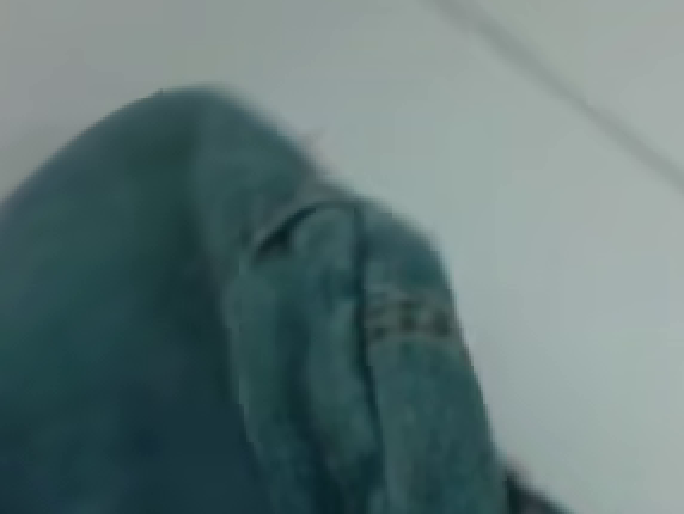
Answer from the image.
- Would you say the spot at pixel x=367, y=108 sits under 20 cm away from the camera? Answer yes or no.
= No
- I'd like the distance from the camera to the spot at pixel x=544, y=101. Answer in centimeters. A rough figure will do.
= 40
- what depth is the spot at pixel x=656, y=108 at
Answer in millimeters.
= 402
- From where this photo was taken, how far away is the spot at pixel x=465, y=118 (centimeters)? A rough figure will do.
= 39
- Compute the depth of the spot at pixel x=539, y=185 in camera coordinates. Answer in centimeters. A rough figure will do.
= 37
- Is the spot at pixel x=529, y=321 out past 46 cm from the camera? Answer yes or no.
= No
